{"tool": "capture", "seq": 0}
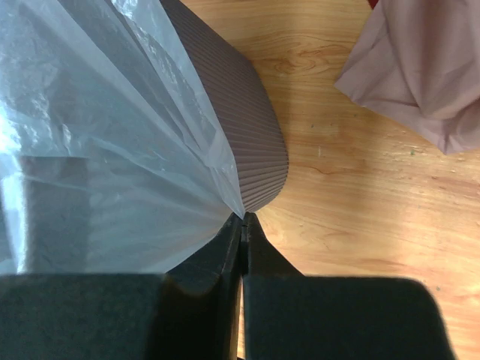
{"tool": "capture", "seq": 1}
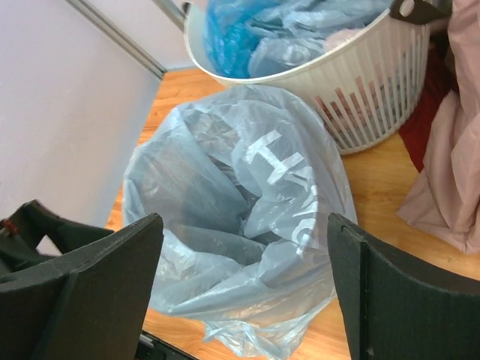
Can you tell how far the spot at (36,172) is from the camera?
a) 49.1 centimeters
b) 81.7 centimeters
b)
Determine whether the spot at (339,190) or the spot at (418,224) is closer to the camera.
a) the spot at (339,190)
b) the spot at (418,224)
a)
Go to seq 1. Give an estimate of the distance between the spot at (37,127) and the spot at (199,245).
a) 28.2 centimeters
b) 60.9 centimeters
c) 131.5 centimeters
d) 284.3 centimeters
b)
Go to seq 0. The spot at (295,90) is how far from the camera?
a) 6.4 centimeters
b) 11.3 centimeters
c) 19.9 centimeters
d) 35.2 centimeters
d)
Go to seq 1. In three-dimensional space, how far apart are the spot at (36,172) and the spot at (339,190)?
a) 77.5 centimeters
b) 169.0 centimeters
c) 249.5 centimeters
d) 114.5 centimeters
a)
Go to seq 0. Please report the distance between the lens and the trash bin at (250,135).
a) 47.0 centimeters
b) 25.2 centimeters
b)
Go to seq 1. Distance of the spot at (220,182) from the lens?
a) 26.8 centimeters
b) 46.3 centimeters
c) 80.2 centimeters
b)
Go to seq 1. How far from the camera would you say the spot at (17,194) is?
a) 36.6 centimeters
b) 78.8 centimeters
b)
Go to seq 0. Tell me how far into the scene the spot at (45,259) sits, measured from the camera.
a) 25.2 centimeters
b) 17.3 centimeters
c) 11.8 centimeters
a)
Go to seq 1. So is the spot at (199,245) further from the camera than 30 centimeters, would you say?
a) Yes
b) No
a)
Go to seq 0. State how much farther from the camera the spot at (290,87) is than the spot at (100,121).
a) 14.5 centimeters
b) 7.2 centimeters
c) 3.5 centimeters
b)
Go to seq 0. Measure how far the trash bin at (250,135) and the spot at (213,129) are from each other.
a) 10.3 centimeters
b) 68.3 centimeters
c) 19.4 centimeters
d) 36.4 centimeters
a)
